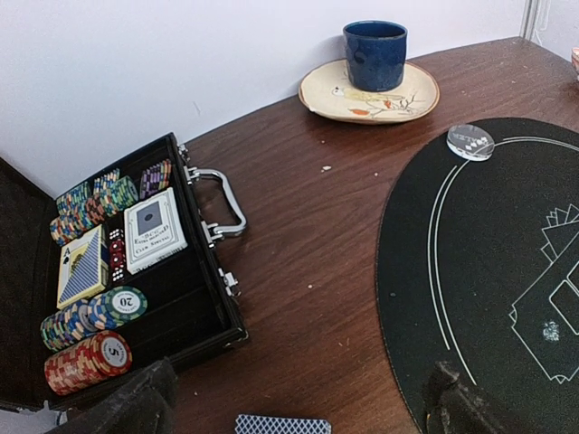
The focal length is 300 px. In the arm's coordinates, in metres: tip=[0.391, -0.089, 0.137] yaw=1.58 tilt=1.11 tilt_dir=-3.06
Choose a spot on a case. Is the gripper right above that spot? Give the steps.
Case: pixel (192, 323)
Where the gripper would land: (327, 409)
Offset right in the image: about -0.110 m
Offset up in the image: about 0.068 m
Image right, in the arm's axes = (cos(yaw), sin(yaw)) = (cos(1.58), sin(1.58)) = (-0.009, 1.000)
Image up, in the arm's axes = (-sin(yaw), cos(yaw)) = (-1.000, -0.009)
Move = offset right * image right + offset up * image up = -0.110 * (-0.009, 1.000) + 0.068 * (-1.000, -0.009) = (-0.067, -0.111) m
New position = tip + move = (0.391, -0.089) + (-0.067, -0.111) = (0.324, -0.200) m
Length of the move = sqrt((-0.067)^2 + (-0.111)^2) = 0.130 m
Lined up (within 0.02 m)? 0.130 >= 0.02, so no
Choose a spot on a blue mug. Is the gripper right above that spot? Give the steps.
Blue mug: pixel (374, 42)
Where the gripper would land: (327, 409)
Offset right in the image: about 0.092 m
Offset up in the image: about 0.370 m
Image right, in the arm's axes = (cos(yaw), sin(yaw)) = (cos(1.58), sin(1.58)) = (-0.009, 1.000)
Image up, in the arm's axes = (-sin(yaw), cos(yaw)) = (-1.000, -0.009)
Move = offset right * image right + offset up * image up = 0.092 * (-0.009, 1.000) + 0.370 * (-1.000, -0.009) = (-0.371, 0.089) m
New position = tip + move = (0.391, -0.089) + (-0.371, 0.089) = (0.020, 0.000) m
Length of the move = sqrt((-0.371)^2 + 0.089^2) = 0.382 m
Lined up (within 0.02 m)? 0.382 >= 0.02, so no
